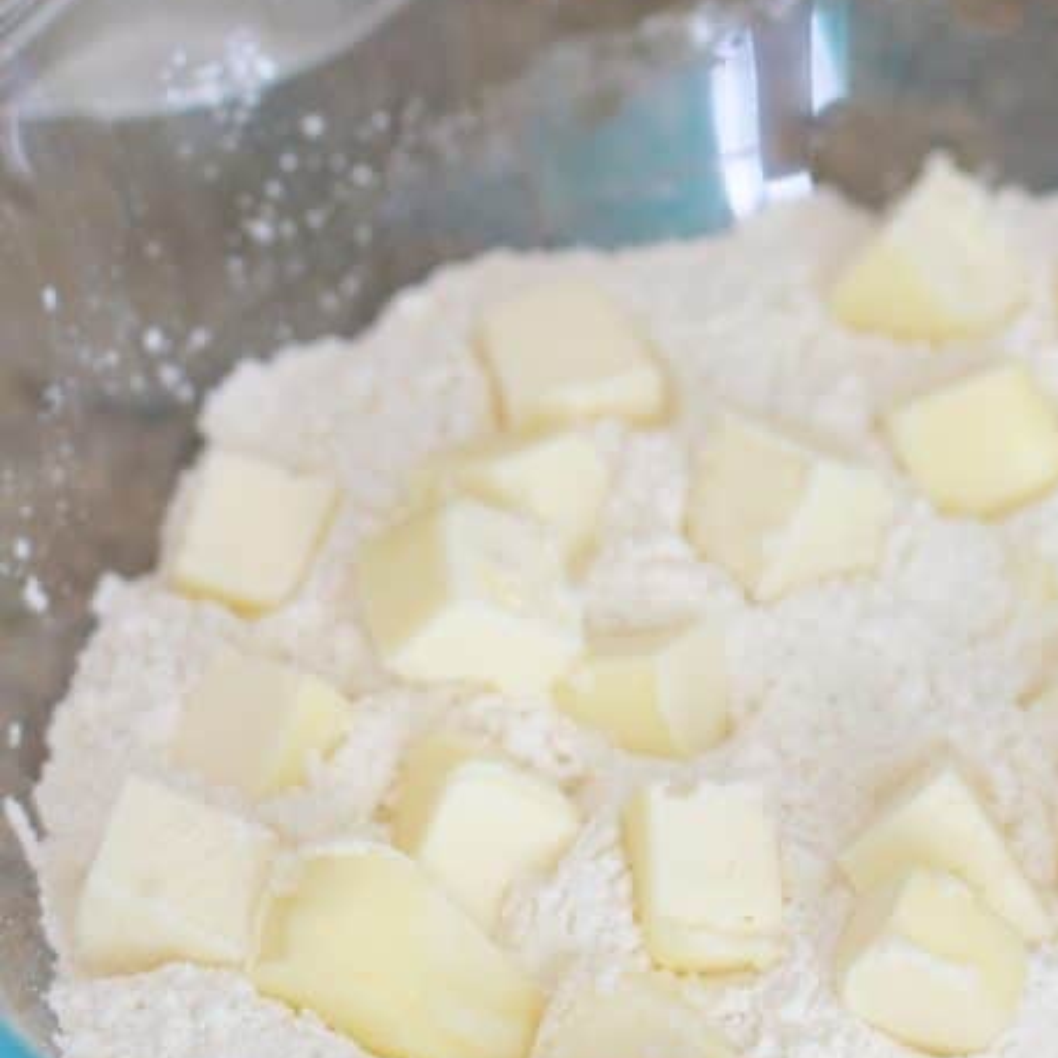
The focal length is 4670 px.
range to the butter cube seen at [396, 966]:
38.0 cm
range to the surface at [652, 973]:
38.6 cm
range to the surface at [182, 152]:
45.1 cm
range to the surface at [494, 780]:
39.4 cm
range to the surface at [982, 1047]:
37.8 cm
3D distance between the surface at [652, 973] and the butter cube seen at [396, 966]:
2.2 cm
